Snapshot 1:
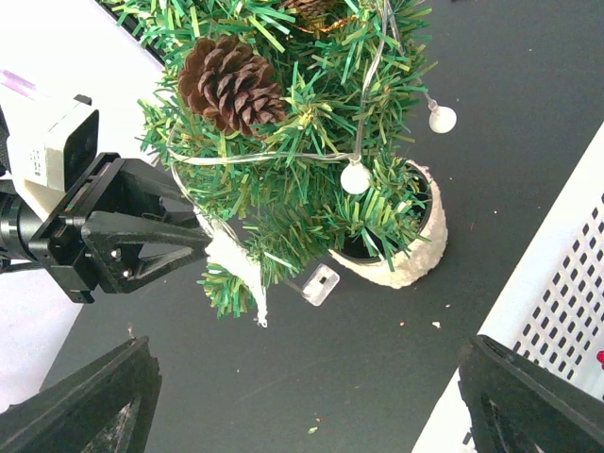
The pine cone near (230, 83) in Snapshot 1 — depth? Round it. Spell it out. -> fourteen centimetres
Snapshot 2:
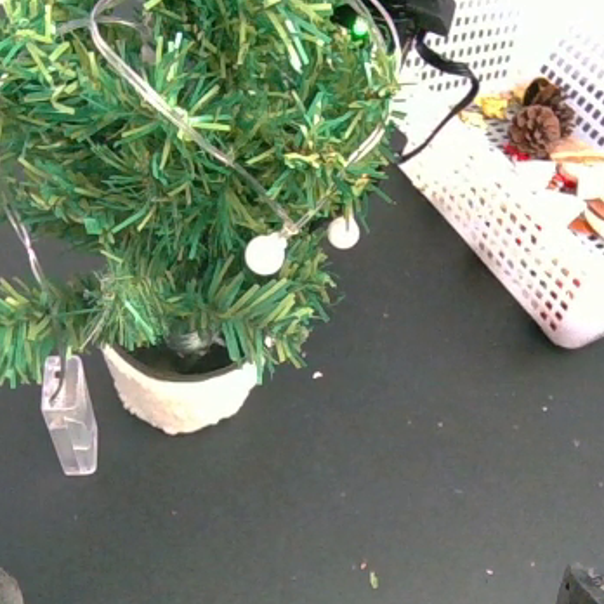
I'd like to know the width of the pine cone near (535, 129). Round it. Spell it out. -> four centimetres
